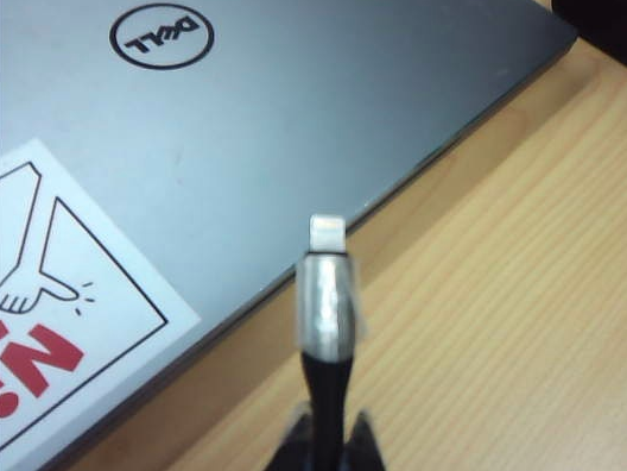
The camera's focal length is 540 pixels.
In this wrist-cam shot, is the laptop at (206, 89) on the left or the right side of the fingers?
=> Left, no doubt.
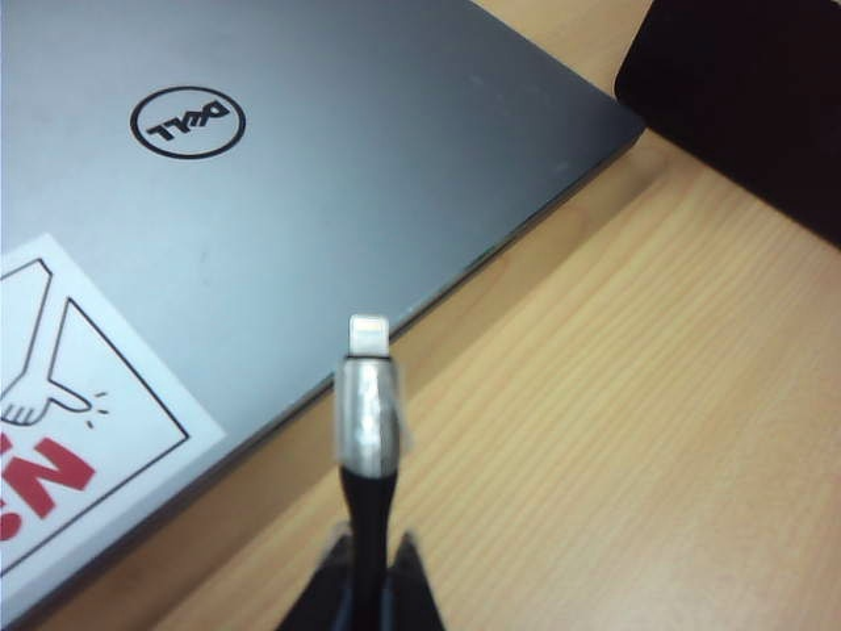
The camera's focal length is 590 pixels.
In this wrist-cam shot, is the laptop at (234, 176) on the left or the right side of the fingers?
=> Left, no doubt.
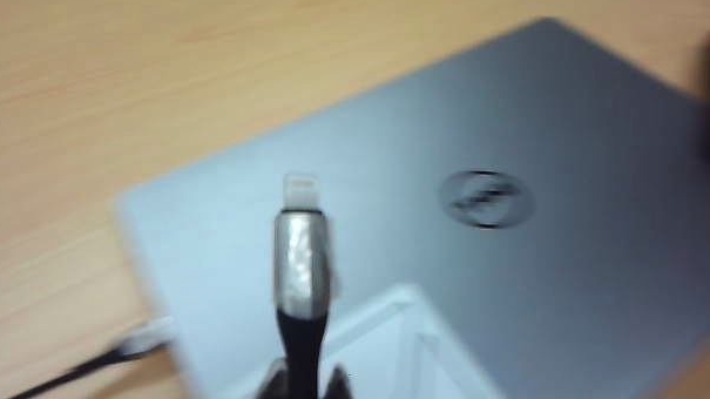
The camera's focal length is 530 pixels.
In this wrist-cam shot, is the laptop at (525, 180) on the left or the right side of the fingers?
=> Right, no doubt.
